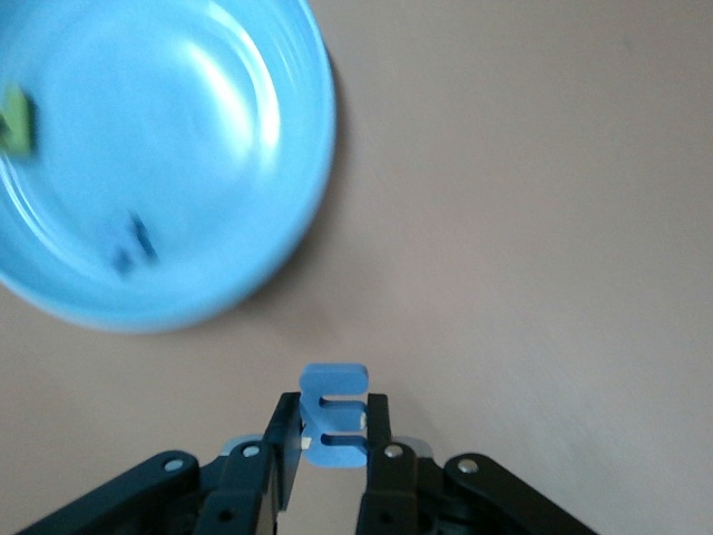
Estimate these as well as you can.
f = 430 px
[request] Tell me the distance between the camera and the green letter at pixel (17,118). In centimetres, please. A rough figure will do. Say it as you would aloud.
[reply] twenty-two centimetres
[request] Tell me the distance between the camera and the dark blue letter at pixel (132,242). In centimetres, please. A rough figure will do. Say it as you would aloud.
[reply] twenty-two centimetres
[request] What's the distance between the surface at (314,479) and the green letter at pixel (17,118) in centimetres? A rough figure will do. Say it as you would aloud.
[reply] twenty-four centimetres
